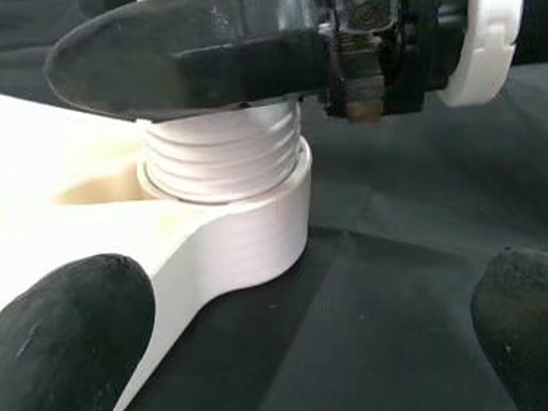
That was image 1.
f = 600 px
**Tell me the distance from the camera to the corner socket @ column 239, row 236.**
7.7 inches.

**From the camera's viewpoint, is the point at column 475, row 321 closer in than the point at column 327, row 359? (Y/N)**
Y.

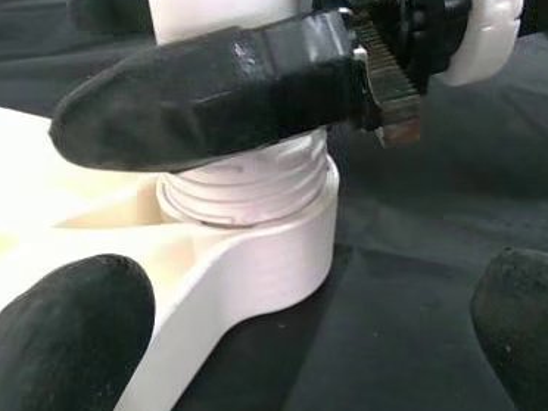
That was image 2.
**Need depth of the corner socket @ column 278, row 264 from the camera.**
7.0 inches.

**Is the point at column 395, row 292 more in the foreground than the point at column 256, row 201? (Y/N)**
N.

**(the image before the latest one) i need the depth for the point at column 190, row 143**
6.8 inches.

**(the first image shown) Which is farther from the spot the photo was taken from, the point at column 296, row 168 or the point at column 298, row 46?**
The point at column 296, row 168.

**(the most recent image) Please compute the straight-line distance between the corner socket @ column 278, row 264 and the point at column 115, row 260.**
3.5 inches.

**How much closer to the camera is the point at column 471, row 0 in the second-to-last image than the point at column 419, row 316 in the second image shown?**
2.1 inches.

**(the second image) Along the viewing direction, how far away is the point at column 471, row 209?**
8.9 inches.

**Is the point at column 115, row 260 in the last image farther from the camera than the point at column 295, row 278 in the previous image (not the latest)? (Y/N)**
N.

